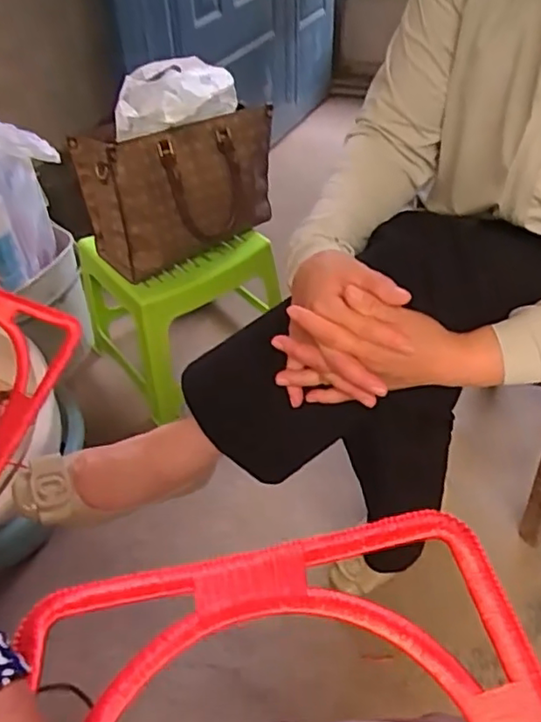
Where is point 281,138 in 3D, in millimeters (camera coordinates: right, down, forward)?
(43, -845, 2255)

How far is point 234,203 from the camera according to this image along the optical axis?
3.615 feet

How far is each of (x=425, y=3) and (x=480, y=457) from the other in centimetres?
75.8

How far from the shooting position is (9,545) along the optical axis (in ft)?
3.04

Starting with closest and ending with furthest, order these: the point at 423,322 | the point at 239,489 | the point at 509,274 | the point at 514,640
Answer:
the point at 514,640 < the point at 423,322 < the point at 509,274 < the point at 239,489

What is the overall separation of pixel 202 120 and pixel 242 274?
0.28 m

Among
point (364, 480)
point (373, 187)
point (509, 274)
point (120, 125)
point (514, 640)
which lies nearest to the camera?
point (514, 640)

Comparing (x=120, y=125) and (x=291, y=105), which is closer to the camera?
(x=120, y=125)

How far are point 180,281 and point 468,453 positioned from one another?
609 mm

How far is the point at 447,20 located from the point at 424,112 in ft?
0.31

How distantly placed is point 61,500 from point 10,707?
0.38m

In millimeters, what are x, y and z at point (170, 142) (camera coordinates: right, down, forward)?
(-163, -359, 973)

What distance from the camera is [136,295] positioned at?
1.03m

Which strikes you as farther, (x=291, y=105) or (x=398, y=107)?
(x=291, y=105)

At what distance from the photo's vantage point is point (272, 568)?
0.45 metres

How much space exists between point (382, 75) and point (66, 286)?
0.79m

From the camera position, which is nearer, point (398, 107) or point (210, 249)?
point (398, 107)

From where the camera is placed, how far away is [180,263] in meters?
1.10

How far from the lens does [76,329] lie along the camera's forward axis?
88.6 centimetres

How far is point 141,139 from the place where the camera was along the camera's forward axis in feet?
3.10

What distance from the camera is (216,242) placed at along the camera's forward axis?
1.12m

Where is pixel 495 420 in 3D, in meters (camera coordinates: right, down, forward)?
(0.418, 0.110, 1.134)

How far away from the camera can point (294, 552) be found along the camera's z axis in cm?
46.1
